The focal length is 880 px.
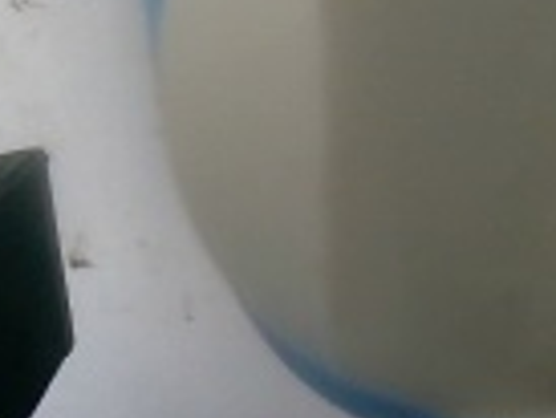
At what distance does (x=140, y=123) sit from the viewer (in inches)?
11.60

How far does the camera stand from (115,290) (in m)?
0.32

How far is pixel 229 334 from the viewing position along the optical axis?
12.66 inches

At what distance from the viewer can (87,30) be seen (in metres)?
0.28

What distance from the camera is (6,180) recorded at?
0.09 m

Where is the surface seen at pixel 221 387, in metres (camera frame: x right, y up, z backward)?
(-0.019, -0.064, -0.331)

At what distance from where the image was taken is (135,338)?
32.9 cm

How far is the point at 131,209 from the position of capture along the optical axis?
30.8cm

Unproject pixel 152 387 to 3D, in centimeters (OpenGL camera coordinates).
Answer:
(-4.4, -6.4, -33.6)

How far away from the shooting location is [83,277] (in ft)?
1.06

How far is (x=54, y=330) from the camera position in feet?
0.32

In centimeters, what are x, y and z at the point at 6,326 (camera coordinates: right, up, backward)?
(-2.5, -1.1, -8.9)
